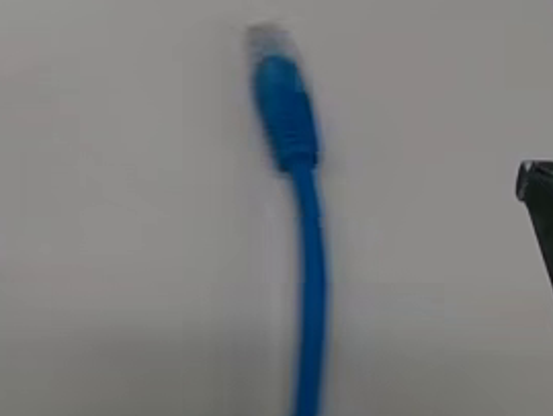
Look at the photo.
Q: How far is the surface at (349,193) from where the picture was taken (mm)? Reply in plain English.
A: 209 mm.
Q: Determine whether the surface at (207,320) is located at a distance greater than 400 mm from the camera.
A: no
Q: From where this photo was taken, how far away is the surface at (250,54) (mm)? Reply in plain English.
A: About 223 mm.
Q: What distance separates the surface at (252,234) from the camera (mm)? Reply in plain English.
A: Around 193 mm.
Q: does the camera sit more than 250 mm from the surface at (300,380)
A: no
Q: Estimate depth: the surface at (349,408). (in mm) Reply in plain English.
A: It's 178 mm away.
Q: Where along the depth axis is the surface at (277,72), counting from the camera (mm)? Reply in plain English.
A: 197 mm or so.
